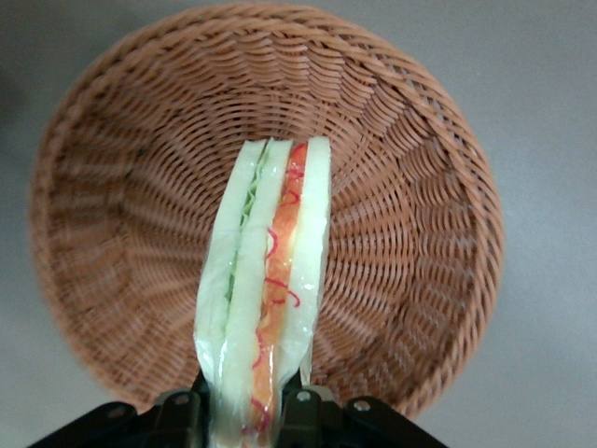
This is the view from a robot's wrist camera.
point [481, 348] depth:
28.5 cm
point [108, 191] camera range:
25.2 cm
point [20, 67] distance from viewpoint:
25.8 cm
